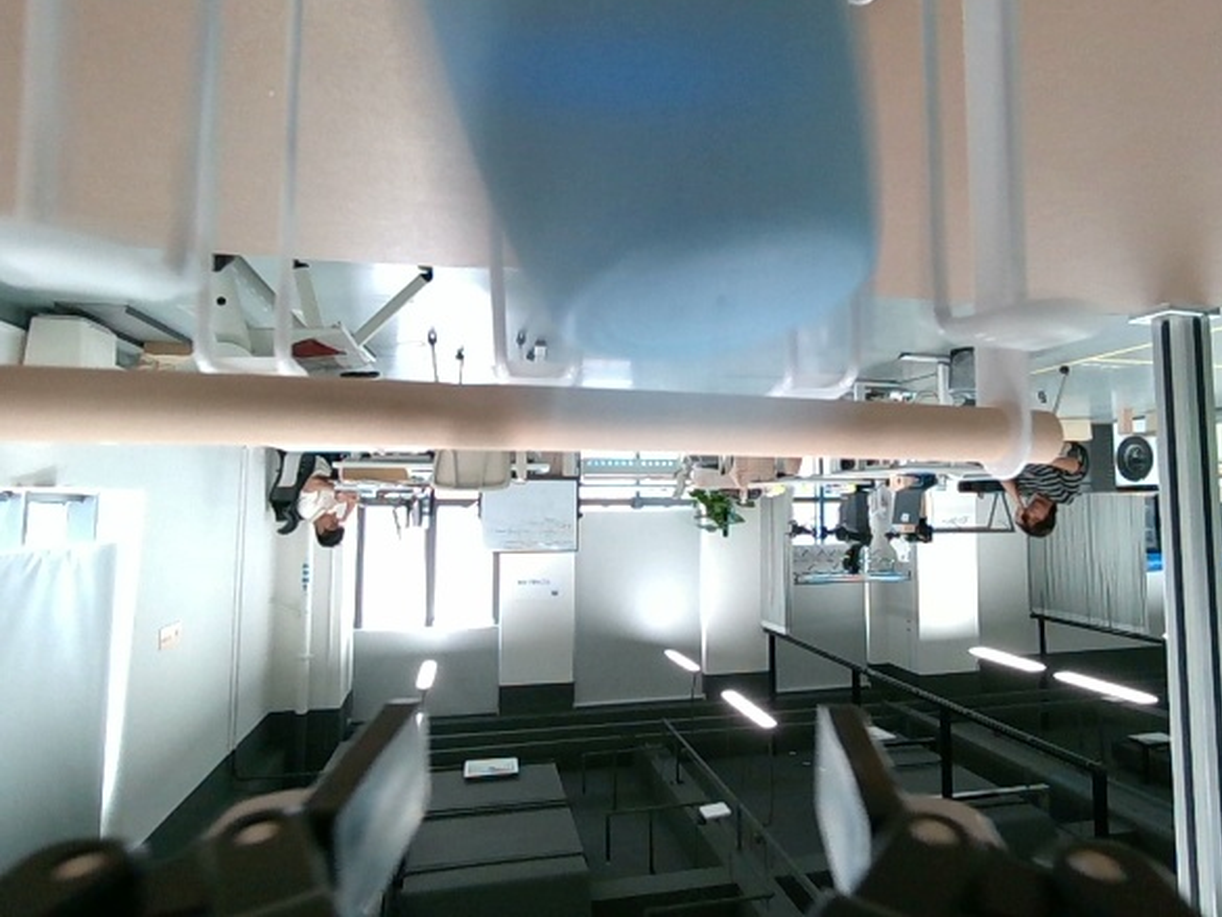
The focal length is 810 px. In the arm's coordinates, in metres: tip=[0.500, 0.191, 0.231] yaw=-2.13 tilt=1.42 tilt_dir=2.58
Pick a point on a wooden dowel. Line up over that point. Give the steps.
Wooden dowel: at (502, 410)
Where the gripper would land: (624, 431)
Error right in the picture ≈ -0.023 m
Error up in the picture ≈ 0.013 m
Picture right, in the arm's axes = (cos(yaw), sin(yaw)) = (cos(-2.13), sin(-2.13)) = (-0.531, -0.848)
Picture up, in the arm's axes = (-sin(yaw), cos(yaw)) = (0.848, -0.531)
Move = error right × picture right + error up × picture up = -0.023 × (-0.531, -0.848) + 0.013 × (0.848, -0.531) = (0.023, 0.013) m
Target = tip + move = (0.500, 0.191) + (0.023, 0.013) = (0.523, 0.204) m
Distance to move = √(0.023² + 0.013²) = 0.026 m
Lined up to begin with (within 0.02 m)? 0.026 ≥ 0.02, so no
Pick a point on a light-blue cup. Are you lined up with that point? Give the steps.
Light-blue cup: at (648, 126)
Where the gripper would land: (624, 431)
Error right in the picture ≈ 0.007 m
Error up in the picture ≈ 0.059 m
Picture right, in the arm's axes = (cos(yaw), sin(yaw)) = (cos(-2.13), sin(-2.13)) = (-0.531, -0.848)
Picture up, in the arm's axes = (-sin(yaw), cos(yaw)) = (0.848, -0.531)
Move = error right × picture right + error up × picture up = 0.007 × (-0.531, -0.848) + 0.059 × (0.848, -0.531) = (0.046, -0.037) m
Target = tip + move = (0.500, 0.191) + (0.046, -0.037) = (0.546, 0.154) m
Distance to move = √(0.046² + (-0.037)²) = 0.059 m
Lined up (within 0.02 m)? 0.059 ≥ 0.02, so no
